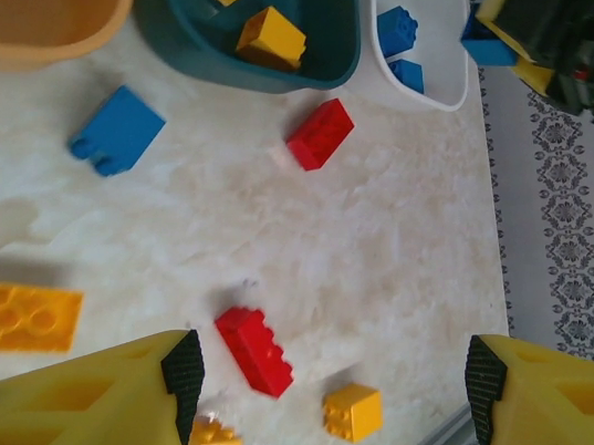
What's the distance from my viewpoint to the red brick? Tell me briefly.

I'd say 29.5cm.

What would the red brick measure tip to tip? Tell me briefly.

6.9cm, roughly.

